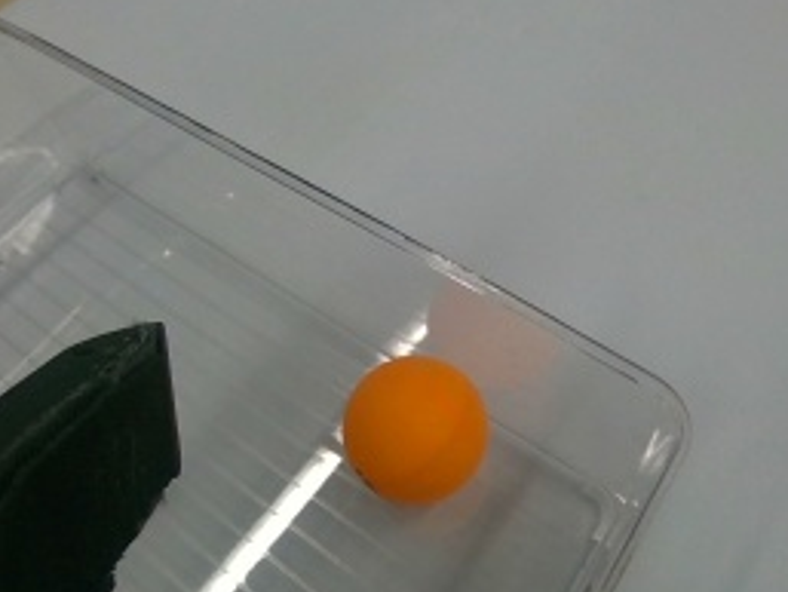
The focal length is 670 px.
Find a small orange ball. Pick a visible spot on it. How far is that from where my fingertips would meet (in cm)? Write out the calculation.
Where the fingertips would meet: at (501, 341), depth ≈ 11.2 cm
Small orange ball: at (415, 412), depth ≈ 16.9 cm
Forward = object depth − fingertip depth = 16.9 − 11.2 = 5.7 cm
Right of the fingertips ≈ -1.6 cm
Down from the fingertips ≈ 2.1 cm
Distance = √(forward² + right² + down²) = √(5.7² + (-1.6)² + 2.1²) = 6.3 cm
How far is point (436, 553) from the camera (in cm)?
19.0
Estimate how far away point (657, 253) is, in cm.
23.5
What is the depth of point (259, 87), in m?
0.29
